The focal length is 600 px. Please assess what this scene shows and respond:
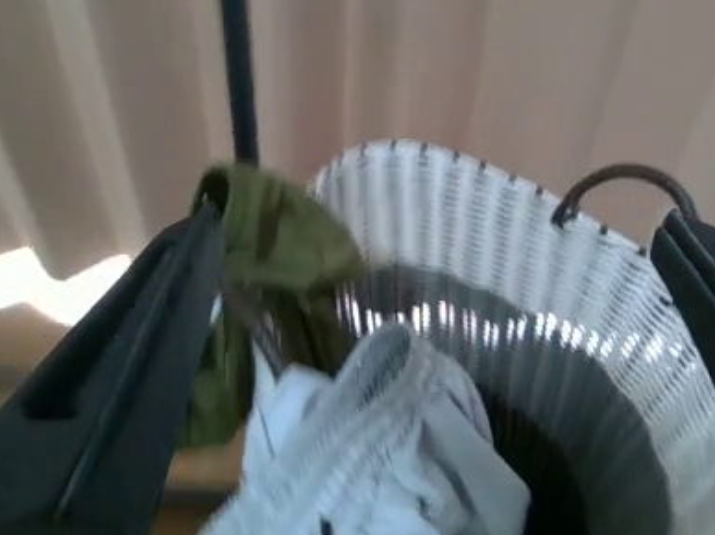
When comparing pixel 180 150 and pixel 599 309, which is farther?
pixel 180 150

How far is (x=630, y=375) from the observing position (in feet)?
1.688

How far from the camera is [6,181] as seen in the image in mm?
915

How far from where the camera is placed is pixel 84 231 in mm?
979

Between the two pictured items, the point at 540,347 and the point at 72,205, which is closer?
the point at 540,347

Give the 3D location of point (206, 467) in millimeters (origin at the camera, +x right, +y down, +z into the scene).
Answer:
(-191, 255, 785)

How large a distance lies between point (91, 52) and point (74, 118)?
0.107m

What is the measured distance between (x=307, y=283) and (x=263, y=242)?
0.128 feet

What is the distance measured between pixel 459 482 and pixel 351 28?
0.598m

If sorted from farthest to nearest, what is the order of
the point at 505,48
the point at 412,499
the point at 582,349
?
the point at 505,48 > the point at 582,349 > the point at 412,499

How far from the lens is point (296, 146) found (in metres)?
0.884

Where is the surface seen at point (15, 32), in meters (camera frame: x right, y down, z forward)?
(-0.423, -0.293, 0.769)

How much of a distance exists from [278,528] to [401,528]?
0.213 feet

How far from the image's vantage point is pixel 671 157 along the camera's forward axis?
776 mm

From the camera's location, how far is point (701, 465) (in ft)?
1.415

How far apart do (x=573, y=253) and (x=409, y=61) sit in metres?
0.381

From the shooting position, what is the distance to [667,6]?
676 mm

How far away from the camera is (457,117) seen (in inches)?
32.53

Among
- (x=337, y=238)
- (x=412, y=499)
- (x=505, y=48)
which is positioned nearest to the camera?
(x=412, y=499)

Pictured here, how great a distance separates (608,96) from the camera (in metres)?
0.763

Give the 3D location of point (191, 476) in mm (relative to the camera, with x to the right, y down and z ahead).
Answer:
(-207, 263, 775)

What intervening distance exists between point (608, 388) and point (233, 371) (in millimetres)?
346

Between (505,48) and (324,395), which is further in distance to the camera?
(505,48)
